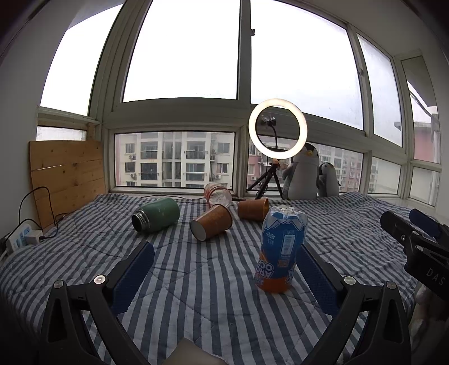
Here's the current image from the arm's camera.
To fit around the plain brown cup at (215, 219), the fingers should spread 0.058m.
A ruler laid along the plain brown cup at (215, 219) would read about 0.102m.
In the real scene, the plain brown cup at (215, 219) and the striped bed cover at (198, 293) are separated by 0.189m, point to point.
